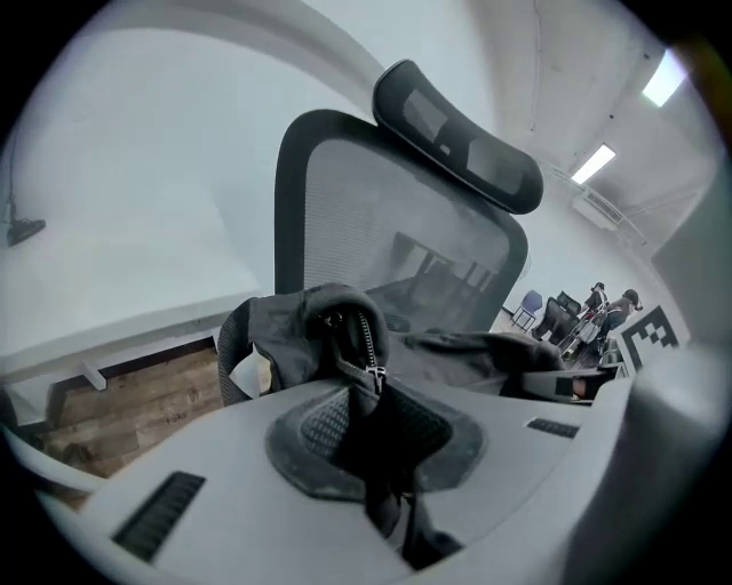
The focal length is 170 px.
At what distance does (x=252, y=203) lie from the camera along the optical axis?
0.576 m

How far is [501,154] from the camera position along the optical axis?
226 mm

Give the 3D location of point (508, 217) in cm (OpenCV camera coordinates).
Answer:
(30.7, -15.7, 29.8)

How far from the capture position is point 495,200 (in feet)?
0.870

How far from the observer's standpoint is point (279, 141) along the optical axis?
0.503 metres

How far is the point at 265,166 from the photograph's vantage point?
0.531m

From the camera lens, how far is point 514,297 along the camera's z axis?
303.9cm

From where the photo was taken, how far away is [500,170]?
0.788ft

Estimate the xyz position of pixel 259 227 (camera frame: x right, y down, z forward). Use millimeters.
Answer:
(-447, -259, 631)

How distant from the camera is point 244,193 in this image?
1.756 feet

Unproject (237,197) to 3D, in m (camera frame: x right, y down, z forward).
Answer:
(-0.495, -0.357, 0.526)

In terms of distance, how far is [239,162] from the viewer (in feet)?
1.506
